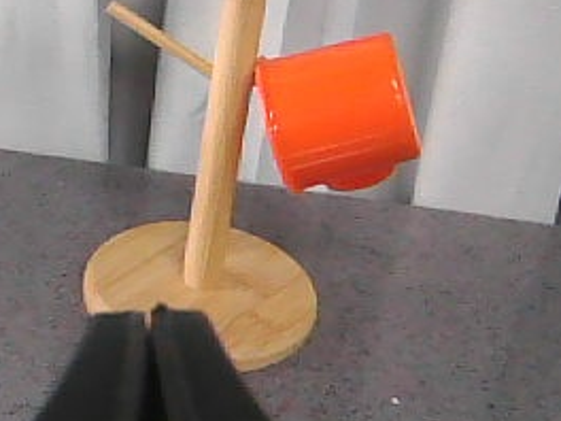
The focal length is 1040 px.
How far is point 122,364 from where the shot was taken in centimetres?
9.8

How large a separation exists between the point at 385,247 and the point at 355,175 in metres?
0.155

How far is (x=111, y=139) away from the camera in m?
0.720

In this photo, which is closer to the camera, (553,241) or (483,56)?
(483,56)

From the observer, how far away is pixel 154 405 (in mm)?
93

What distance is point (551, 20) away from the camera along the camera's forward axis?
25.79 inches

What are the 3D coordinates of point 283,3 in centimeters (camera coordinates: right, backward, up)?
(0.2, -64.4, 12.8)

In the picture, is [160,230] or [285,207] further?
[285,207]

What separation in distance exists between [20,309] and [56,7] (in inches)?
8.23

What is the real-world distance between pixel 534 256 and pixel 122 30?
0.303 meters

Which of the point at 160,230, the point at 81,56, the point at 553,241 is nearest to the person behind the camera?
the point at 160,230

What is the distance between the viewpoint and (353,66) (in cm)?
51.1

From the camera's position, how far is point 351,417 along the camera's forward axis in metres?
0.531

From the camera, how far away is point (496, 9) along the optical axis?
65.5 centimetres

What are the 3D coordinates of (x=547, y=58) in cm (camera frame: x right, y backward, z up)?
(16.2, -66.9, 9.4)

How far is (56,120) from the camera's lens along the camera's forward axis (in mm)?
699

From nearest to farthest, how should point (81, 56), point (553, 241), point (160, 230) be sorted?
point (160, 230), point (81, 56), point (553, 241)

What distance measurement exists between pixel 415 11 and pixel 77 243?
26.1 cm

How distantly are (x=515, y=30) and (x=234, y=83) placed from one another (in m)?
0.224

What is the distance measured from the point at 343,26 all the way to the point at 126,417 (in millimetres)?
601

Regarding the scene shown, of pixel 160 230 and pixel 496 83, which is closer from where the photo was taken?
pixel 160 230

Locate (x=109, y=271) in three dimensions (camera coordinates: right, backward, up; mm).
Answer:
(-95, -581, -34)

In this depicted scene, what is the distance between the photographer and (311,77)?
510 millimetres
